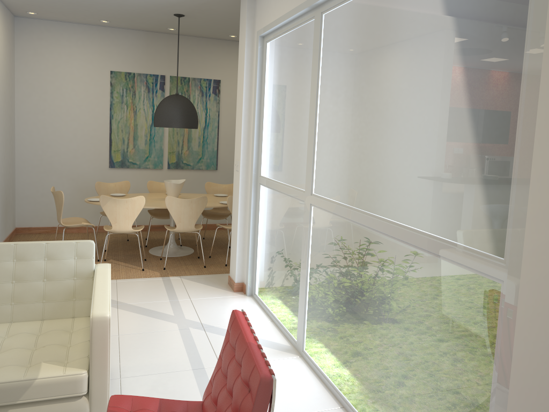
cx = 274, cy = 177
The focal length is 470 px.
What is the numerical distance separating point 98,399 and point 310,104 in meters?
2.37

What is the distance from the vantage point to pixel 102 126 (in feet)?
24.2

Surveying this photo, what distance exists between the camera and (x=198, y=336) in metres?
3.94

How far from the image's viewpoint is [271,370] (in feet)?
6.00

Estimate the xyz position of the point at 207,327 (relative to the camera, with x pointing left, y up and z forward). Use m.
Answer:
(0.58, -1.30, 4.13)

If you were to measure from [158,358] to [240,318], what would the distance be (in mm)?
1571

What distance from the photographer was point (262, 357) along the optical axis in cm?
194

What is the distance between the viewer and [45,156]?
7170mm

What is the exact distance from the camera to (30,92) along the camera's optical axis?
7013mm

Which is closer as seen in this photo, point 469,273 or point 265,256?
point 469,273

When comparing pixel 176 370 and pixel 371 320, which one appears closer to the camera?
pixel 371 320

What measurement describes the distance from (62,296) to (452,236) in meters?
2.44

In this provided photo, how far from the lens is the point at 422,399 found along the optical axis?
229cm

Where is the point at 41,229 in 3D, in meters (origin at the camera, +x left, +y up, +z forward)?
(3.57, -0.78, 7.25)

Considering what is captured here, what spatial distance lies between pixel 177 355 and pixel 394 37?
8.92 feet

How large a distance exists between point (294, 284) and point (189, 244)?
11.3ft

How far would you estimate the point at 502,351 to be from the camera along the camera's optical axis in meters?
1.75

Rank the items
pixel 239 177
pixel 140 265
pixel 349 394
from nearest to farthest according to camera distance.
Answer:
pixel 349 394 → pixel 239 177 → pixel 140 265

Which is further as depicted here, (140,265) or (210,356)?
(140,265)

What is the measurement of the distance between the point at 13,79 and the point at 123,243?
2.82 metres

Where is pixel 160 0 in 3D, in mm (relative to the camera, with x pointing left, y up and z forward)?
(1344, 2095, 5601)

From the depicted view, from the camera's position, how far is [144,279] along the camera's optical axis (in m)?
5.32

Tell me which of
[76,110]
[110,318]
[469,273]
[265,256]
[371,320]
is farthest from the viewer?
[76,110]
